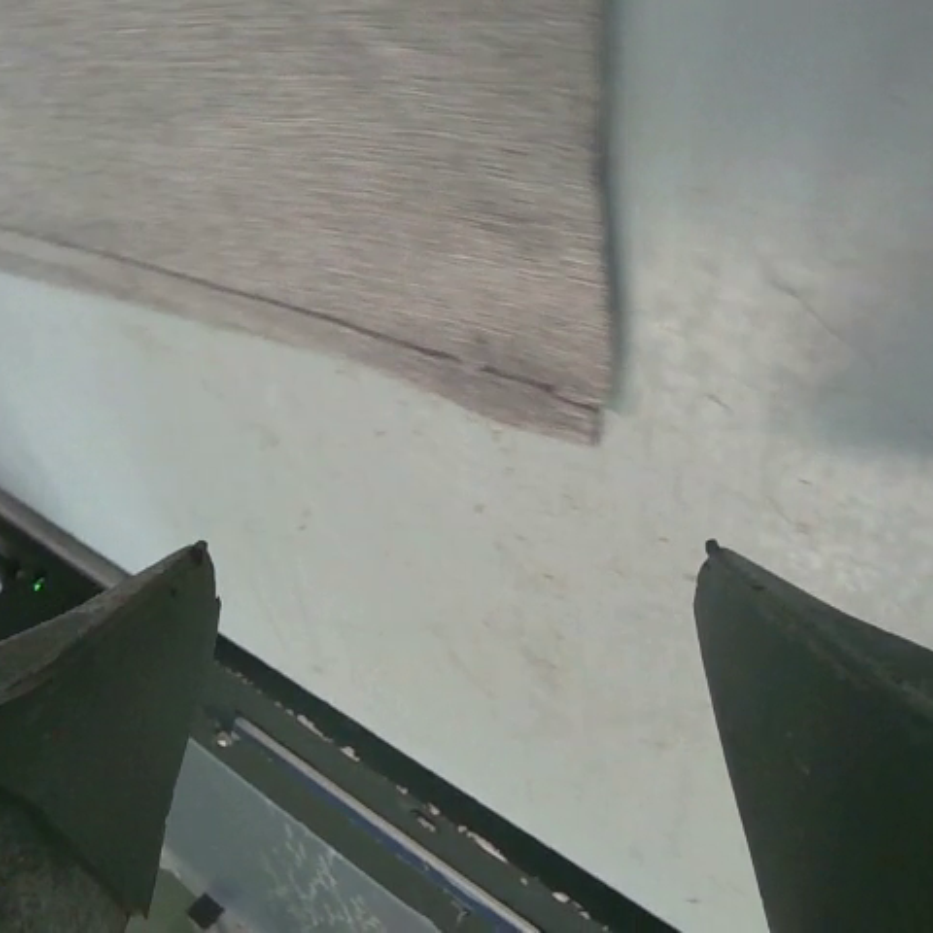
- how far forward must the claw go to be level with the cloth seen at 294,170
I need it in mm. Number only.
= 98
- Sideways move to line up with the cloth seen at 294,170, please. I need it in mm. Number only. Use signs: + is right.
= -38
